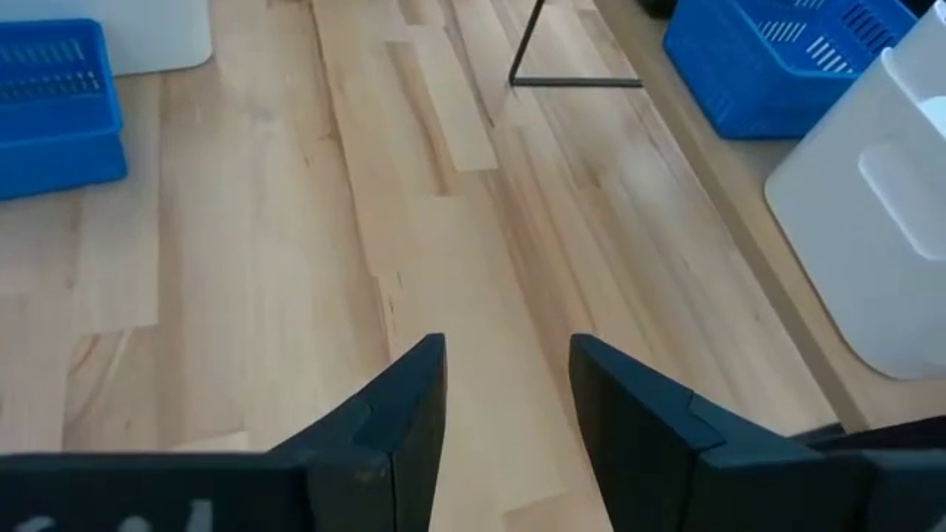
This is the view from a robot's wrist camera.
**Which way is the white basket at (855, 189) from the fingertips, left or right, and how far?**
15.5 cm to the right.

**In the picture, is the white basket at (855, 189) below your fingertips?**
No.

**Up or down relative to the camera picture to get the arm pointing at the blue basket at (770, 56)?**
Up.

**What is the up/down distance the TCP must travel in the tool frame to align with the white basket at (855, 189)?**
1.6 cm up.

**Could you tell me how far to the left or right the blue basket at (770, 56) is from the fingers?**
14.0 cm to the right.

